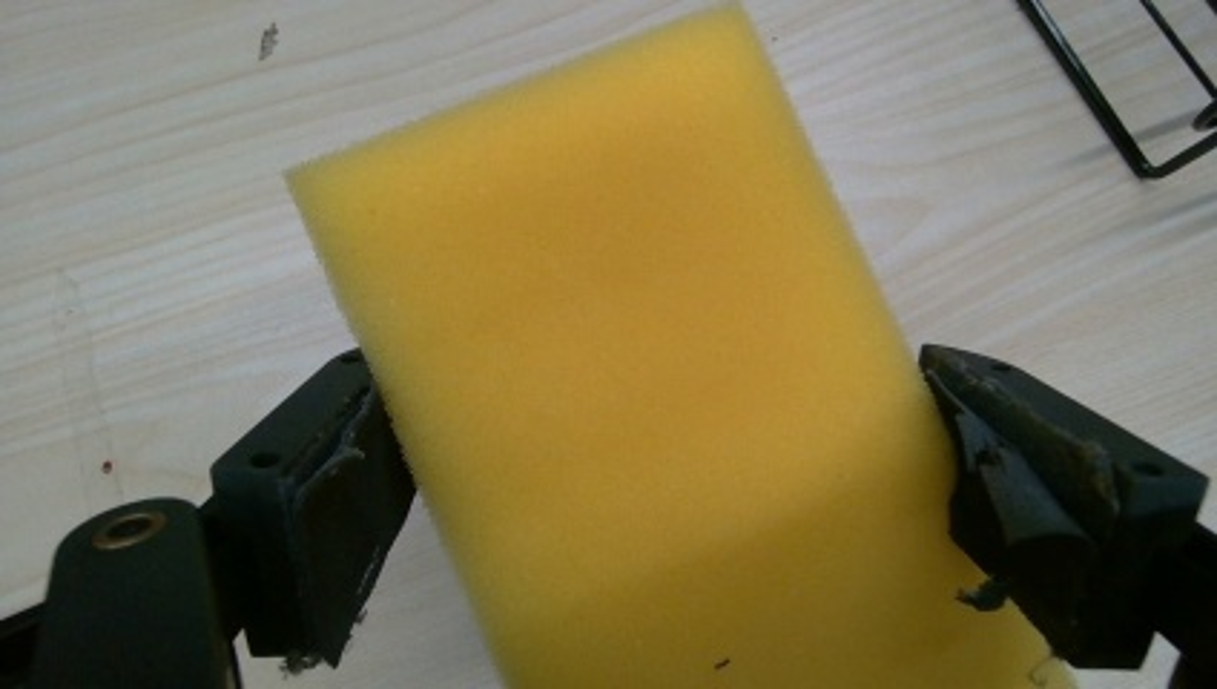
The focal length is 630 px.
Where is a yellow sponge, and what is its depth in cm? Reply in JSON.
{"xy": [661, 409], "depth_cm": 7.8}
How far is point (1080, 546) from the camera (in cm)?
6.4
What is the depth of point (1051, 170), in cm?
21.2
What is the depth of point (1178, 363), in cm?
19.4
